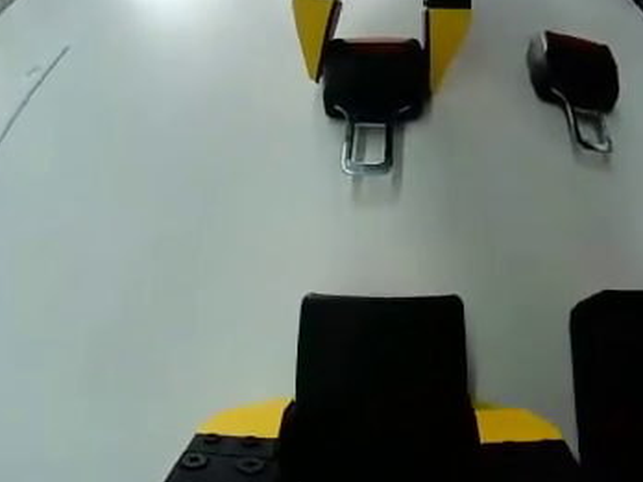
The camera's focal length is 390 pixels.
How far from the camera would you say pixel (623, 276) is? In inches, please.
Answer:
5.0 in
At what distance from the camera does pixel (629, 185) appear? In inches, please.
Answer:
5.7 in
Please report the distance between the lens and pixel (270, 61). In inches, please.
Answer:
8.4 in
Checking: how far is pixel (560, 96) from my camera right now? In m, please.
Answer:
0.167 m
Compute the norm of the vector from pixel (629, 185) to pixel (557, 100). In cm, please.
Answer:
6.1 cm
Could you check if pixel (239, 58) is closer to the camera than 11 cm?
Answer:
No
